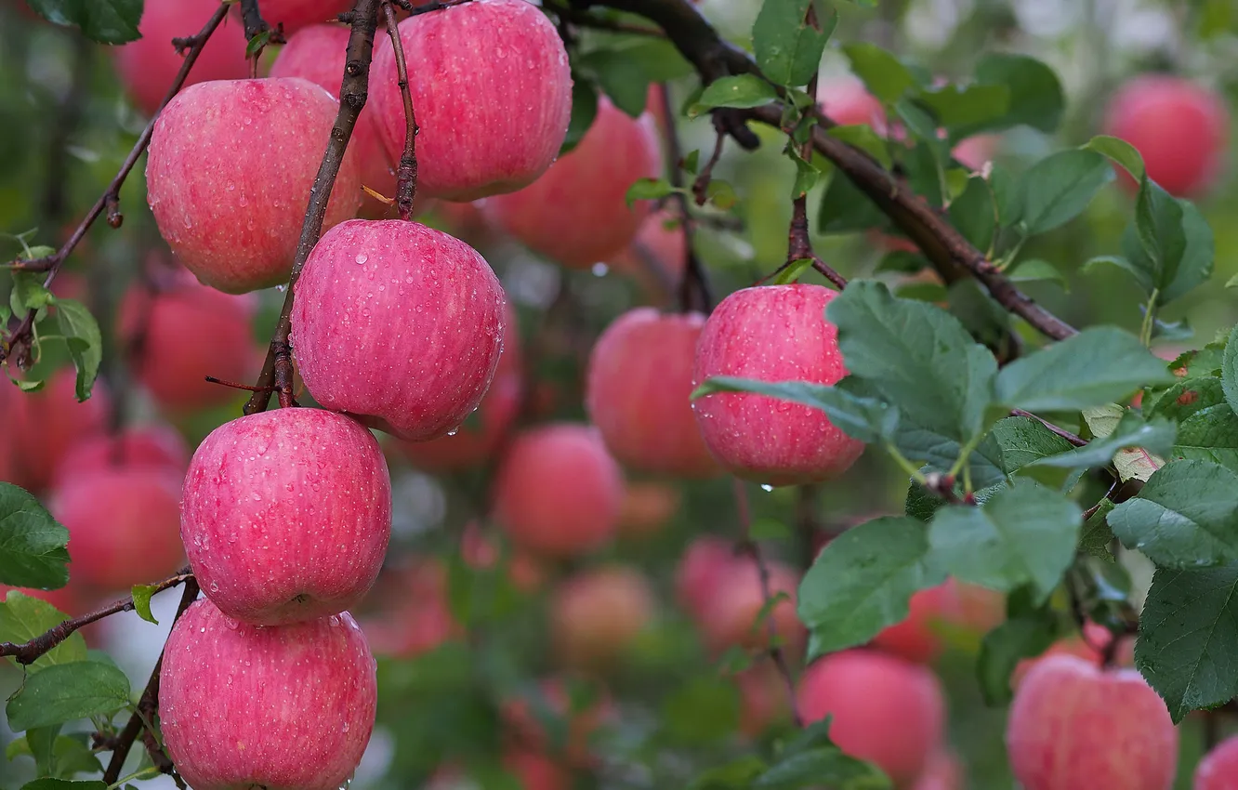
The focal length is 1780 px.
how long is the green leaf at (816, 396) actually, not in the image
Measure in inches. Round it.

3 inches.

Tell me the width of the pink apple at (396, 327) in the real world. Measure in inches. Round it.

It's about 3 inches across.

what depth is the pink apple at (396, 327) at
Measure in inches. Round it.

Maybe 27 inches.

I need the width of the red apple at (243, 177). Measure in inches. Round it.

It measures about 3 inches.

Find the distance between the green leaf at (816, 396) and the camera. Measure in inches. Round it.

I'd say 24 inches.

